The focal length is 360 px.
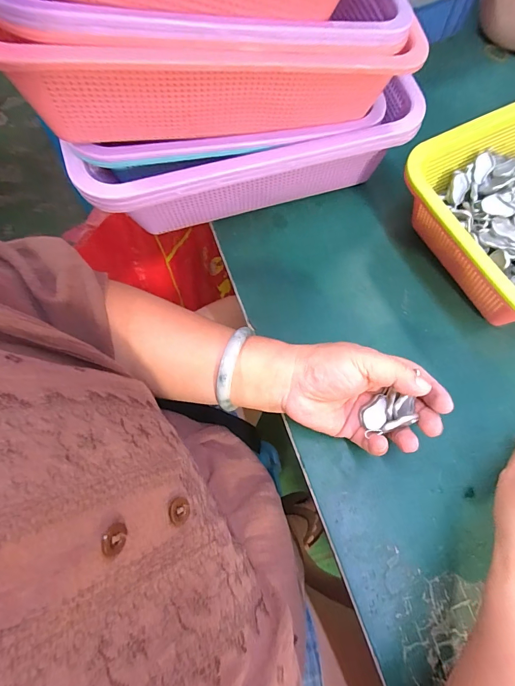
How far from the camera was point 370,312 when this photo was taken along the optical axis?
0.34 meters

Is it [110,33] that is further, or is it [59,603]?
[110,33]

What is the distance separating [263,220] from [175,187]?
114mm

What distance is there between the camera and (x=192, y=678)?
0.14 m

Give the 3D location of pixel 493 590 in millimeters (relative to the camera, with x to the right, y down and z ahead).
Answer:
(145, 150, 196)

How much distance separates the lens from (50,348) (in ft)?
0.71

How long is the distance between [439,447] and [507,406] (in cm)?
7.6

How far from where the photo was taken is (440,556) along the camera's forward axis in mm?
260

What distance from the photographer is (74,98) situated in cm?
24.4

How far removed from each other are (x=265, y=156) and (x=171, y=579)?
294mm

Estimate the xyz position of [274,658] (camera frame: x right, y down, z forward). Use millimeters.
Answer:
(11, 151, 167)

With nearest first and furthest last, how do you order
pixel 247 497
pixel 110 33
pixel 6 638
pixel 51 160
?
pixel 6 638 → pixel 110 33 → pixel 247 497 → pixel 51 160

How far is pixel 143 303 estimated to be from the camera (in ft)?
0.98

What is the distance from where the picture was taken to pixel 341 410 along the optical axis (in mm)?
273

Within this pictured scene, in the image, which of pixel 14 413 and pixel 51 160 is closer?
pixel 14 413

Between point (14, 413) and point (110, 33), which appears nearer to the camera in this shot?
point (14, 413)

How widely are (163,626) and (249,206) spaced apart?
34.4 cm

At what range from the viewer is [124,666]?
0.14 metres

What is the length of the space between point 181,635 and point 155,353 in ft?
0.58

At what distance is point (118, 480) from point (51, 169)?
1.60 meters

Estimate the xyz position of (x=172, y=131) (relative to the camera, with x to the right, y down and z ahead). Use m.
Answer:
(-0.059, -0.159, 0.292)

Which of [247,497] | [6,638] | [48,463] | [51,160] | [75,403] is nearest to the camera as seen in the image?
[6,638]

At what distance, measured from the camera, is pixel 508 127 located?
1.102ft
